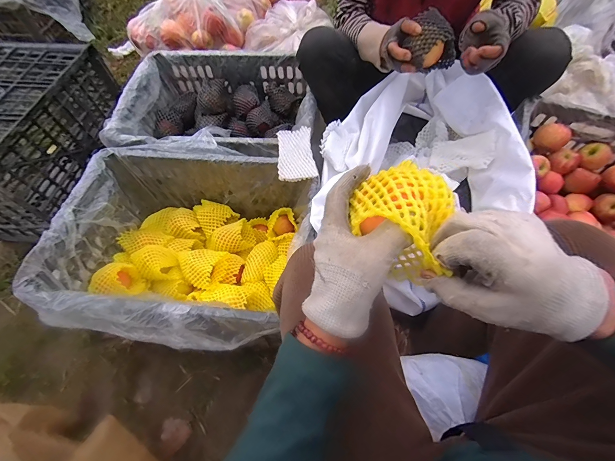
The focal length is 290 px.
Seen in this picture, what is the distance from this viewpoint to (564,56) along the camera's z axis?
0.632 metres

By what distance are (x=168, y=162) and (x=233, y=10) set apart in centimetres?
79.1

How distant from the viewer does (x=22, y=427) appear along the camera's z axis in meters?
0.531

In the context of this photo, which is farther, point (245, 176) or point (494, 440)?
point (245, 176)

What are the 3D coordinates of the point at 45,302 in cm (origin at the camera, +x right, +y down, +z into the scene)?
(-42.6, 11.7, 47.6)

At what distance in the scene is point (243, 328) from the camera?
1.585ft

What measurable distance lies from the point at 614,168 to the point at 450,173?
40.0 cm

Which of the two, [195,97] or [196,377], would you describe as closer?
[196,377]

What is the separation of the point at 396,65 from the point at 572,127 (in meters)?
0.518

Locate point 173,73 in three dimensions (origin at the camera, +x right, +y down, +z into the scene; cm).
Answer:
(-40.4, -47.2, 88.2)

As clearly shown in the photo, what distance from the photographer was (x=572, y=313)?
19.6cm

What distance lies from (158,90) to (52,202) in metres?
0.418

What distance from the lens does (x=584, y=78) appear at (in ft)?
3.245

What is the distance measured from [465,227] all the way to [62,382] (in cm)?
91.3

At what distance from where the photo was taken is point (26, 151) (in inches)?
27.11

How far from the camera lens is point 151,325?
18.84 inches

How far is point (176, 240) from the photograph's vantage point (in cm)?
71.6

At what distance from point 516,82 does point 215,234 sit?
82.3cm

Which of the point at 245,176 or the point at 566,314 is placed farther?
the point at 245,176

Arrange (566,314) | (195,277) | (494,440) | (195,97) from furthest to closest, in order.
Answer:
(195,97), (195,277), (494,440), (566,314)

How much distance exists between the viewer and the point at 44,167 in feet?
2.408

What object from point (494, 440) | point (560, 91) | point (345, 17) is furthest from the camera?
point (560, 91)

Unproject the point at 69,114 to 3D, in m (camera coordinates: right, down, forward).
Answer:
(-0.637, -0.310, 0.786)
